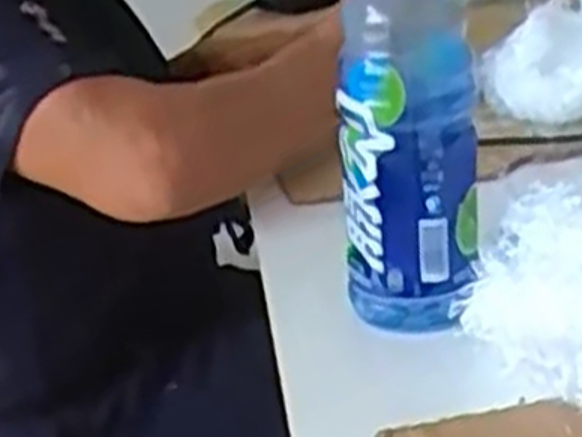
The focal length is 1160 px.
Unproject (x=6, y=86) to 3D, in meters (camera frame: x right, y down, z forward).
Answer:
(-0.207, -0.096, 0.862)

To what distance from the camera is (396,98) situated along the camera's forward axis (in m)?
0.59

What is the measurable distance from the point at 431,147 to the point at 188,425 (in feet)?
1.44

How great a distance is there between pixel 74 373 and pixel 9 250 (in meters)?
0.14

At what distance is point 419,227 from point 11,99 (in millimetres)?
381

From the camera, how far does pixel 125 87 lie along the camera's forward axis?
0.84 meters

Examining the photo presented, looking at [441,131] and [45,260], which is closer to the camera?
[441,131]

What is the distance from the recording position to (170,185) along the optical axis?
0.78m

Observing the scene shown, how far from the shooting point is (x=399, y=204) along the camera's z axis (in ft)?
2.00

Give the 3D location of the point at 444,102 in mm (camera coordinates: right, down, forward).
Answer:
(79, -59, 597)

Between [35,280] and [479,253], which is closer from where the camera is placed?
[479,253]

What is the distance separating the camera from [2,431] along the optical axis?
1.02 meters

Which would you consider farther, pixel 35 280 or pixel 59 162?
pixel 35 280

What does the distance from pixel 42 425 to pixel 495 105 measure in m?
0.48

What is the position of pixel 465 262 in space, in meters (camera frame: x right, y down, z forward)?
(0.096, 0.024, 0.632)

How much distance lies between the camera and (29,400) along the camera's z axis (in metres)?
1.01

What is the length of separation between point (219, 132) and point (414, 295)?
0.22m

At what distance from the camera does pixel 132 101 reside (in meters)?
0.84

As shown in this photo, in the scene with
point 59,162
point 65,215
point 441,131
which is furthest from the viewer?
point 65,215

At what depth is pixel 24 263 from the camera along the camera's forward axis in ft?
3.14

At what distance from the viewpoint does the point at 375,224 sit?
0.62 m

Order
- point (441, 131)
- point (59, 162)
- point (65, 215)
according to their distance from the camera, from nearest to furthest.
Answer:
point (441, 131) < point (59, 162) < point (65, 215)

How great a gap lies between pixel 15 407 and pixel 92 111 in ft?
1.04
